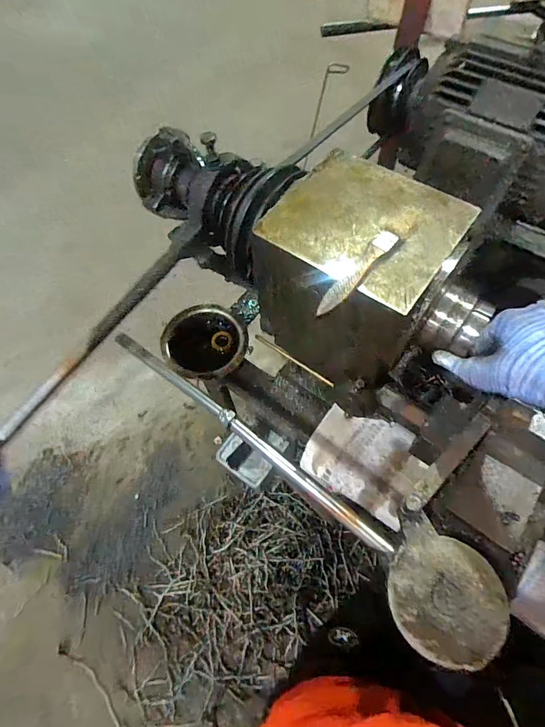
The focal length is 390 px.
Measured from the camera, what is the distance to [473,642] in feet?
1.08

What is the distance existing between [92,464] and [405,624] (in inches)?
48.87

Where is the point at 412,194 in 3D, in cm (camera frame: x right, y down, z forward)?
(14.3, -17.3, 39.7)

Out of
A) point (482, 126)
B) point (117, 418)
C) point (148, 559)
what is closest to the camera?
point (482, 126)

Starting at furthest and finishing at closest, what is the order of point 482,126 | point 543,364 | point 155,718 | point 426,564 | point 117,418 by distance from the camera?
point 117,418, point 155,718, point 482,126, point 426,564, point 543,364

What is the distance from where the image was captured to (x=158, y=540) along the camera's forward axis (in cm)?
121.9

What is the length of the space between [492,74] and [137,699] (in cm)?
152.4

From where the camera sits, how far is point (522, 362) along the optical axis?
313mm

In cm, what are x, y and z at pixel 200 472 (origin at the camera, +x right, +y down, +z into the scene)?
(-23.9, 36.3, 129.0)

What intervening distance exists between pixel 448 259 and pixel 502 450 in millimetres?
212

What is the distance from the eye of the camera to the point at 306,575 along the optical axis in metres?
1.09

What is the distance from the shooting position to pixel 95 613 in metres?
1.14

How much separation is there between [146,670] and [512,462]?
114.7 cm

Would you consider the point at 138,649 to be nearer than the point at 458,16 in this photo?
No

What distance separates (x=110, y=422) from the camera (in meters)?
1.41

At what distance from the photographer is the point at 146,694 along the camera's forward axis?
3.382 ft

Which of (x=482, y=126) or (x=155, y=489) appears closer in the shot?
(x=482, y=126)

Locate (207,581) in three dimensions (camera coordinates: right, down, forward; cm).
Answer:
(-18.8, 63.2, 112.8)

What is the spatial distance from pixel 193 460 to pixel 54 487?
0.48m

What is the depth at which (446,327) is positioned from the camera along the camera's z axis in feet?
1.29

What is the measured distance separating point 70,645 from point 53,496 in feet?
1.45

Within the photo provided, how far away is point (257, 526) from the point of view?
114.4 centimetres

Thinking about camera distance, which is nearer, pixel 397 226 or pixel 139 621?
pixel 397 226
